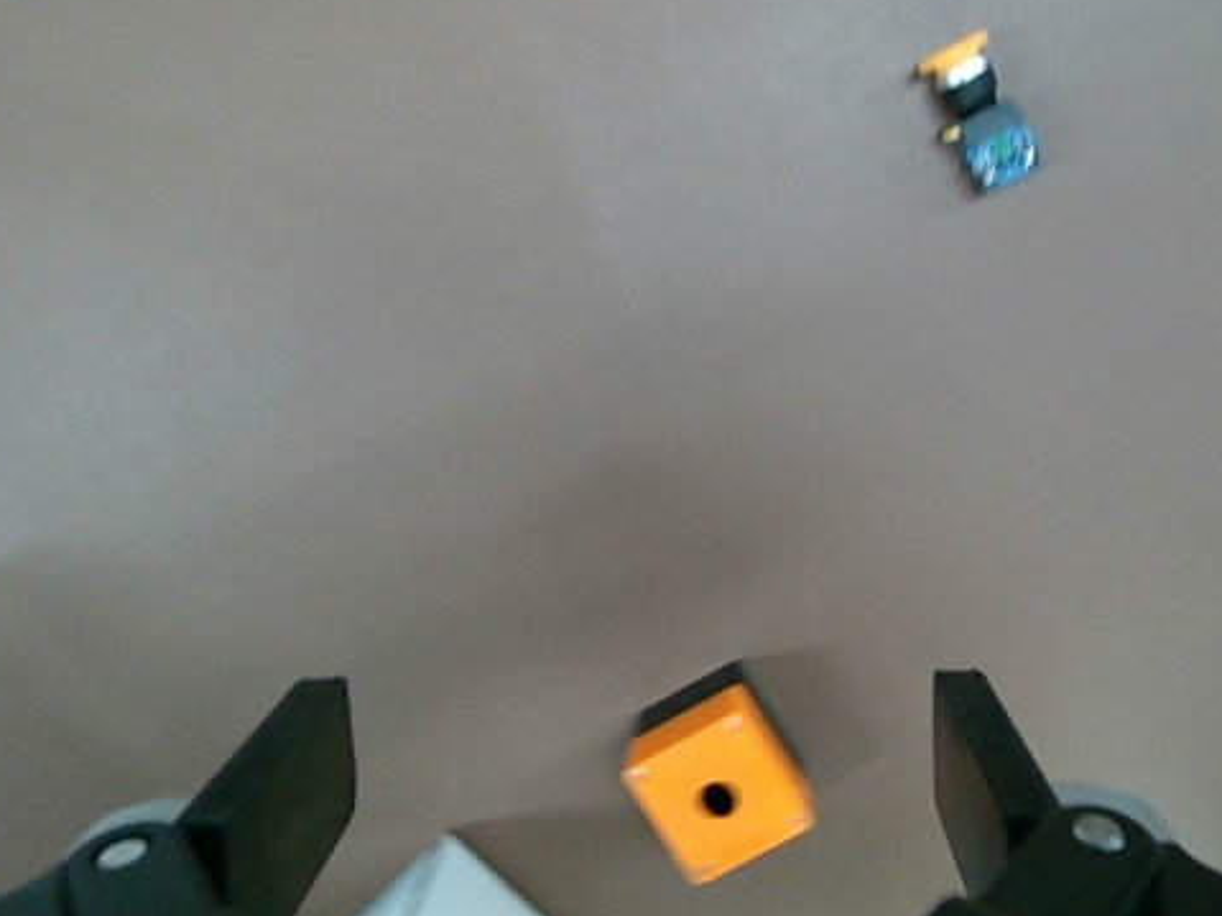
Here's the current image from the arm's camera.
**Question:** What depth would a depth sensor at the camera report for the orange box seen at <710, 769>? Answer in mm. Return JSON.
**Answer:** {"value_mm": 524}

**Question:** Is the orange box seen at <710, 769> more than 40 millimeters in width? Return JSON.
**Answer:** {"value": true}

